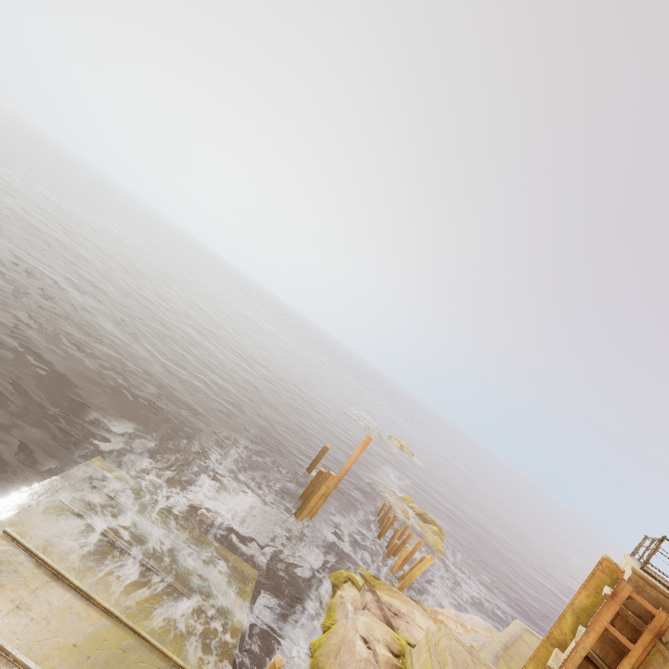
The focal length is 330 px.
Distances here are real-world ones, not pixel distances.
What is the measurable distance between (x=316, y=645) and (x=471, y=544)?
30.4 metres

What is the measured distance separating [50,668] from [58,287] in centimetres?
2609

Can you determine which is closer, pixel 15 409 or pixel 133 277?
pixel 15 409

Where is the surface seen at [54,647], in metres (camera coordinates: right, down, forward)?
(-5.53, 6.19, 6.61)

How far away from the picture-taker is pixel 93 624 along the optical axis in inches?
290

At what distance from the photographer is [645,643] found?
23.5 ft

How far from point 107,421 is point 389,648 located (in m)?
14.2

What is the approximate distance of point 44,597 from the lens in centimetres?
727

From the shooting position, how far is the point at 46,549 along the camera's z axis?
8.15 metres

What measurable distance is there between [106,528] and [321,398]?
42.4 metres

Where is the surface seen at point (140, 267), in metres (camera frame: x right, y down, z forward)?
(-30.67, -10.66, 52.91)

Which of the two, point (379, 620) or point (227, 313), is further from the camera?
point (227, 313)

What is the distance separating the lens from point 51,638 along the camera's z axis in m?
6.72

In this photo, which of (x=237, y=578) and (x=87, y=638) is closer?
(x=87, y=638)

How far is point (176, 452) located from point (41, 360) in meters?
7.80

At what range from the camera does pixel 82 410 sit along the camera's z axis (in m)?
14.8

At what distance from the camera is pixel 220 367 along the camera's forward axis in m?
33.0

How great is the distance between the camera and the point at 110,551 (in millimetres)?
9164

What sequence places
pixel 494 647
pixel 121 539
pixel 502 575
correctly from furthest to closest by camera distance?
pixel 502 575, pixel 494 647, pixel 121 539

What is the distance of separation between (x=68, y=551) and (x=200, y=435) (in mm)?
10890

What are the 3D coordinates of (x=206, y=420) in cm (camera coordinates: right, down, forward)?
(-817, 550, 2134)

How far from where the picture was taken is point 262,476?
64.6 feet

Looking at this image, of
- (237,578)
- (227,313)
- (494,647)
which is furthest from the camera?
(227,313)
